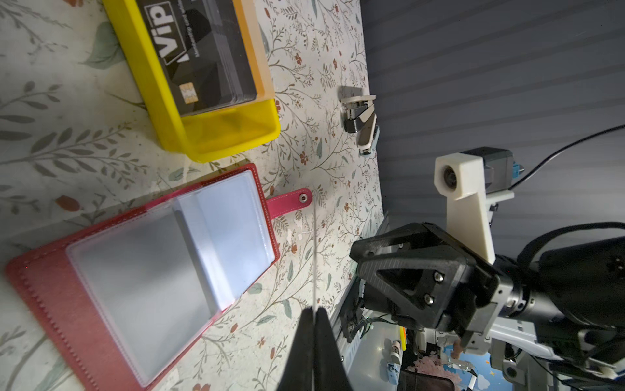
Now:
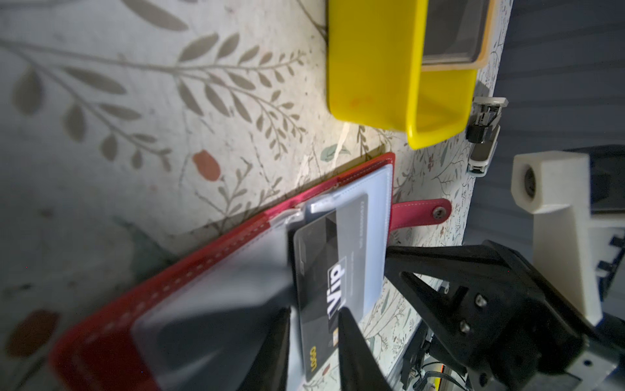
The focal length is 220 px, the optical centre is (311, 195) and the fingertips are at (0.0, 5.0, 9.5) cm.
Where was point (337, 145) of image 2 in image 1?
[183, 168]
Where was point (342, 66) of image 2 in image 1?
[156, 125]
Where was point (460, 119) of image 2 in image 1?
[274, 130]
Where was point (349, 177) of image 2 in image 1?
[196, 186]
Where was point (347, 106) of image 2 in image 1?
[169, 145]
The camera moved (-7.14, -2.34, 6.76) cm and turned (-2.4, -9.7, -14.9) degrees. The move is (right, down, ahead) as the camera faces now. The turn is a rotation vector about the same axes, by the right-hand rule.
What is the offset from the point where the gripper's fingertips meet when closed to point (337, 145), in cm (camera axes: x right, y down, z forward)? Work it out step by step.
In image 1: (183, 168)
Lens distortion: small
Without the rotation = (183, 168) rotated by (2.4, 9.7, 14.9) degrees = (239, 136)
Disparity in x = 239 - 337 = -98 px
Pixels from centre = 239 - 311 = -72 px
Depth = (focal length · move right - pixels from centre · move ahead) / disparity = (220 · (-7.14) - (-72) · 6.76) / (-98) = (-1570.8 - (-486.72)) / (-98) = -1084.08 / (-98) = 11.1 cm
Right of the camera = (x - centre x) · depth / focal length = (337 - 311) · 11.1 / 220 = 1.3 cm
Down from the camera = (y - centre y) · depth / focal length = (145 - 195) · 11.1 / 220 = -2.5 cm
From the fingertips = (right, down, depth) - fingertips = (1.3, -2.5, 11.1) - (0.0, 5.0, 9.5) = (1.3, -7.5, 1.6) cm
Between the fingers? no
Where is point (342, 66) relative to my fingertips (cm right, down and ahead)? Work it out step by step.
In image 1: (156, 125)
Lens distortion: small
Without the rotation = (156, 125) rotated by (2.4, 9.7, 14.9) degrees = (226, 91)
Disparity in x = 226 - 342 = -116 px
Pixels from centre = 226 - 311 = -85 px
Depth = (focal length · move right - pixels from centre · move ahead) / disparity = (220 · (-7.14) - (-85) · 6.76) / (-116) = (-1570.8 - (-574.6)) / (-116) = -996.2 / (-116) = 8.6 cm
Right of the camera ≈ 1.2 cm
Down from the camera ≈ -4.7 cm
From the fingertips = (right, down, depth) - fingertips = (1.2, -4.7, 8.6) - (0.0, 5.0, 9.5) = (1.2, -9.7, -0.9) cm
Between the fingers? no
